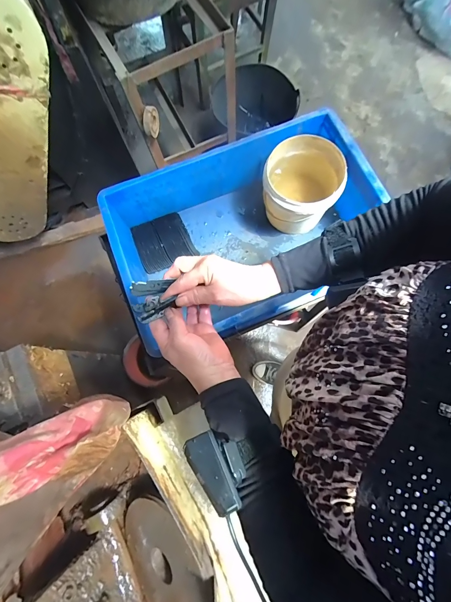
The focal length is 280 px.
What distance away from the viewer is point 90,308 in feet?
4.275

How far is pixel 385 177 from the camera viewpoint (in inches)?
61.28

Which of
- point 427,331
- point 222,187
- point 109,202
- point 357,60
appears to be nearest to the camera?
point 427,331

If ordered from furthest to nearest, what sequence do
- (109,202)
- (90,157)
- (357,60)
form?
(357,60) → (90,157) → (109,202)

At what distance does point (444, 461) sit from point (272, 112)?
165.5 cm

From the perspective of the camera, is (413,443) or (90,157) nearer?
(413,443)

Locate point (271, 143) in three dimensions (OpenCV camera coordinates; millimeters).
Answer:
(97, -334, 600)

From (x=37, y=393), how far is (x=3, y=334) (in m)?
0.948

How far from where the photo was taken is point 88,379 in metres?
0.787

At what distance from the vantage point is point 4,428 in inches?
20.82

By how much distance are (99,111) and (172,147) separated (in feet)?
1.878

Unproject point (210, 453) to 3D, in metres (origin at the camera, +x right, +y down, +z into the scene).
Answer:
(-0.015, 0.146, 0.270)

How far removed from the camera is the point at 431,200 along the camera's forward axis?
290mm

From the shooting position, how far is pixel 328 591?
20.7 cm

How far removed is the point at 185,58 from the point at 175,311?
0.845 meters

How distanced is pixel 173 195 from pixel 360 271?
43.7 cm

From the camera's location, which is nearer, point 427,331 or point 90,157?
point 427,331

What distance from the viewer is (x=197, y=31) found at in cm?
114.9

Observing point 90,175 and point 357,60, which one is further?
point 357,60

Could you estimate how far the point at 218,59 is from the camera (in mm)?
1270

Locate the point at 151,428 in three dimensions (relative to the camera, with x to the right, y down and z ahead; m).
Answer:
(-0.123, 0.212, 0.473)

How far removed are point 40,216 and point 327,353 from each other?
1.270 meters

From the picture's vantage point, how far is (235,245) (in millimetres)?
687
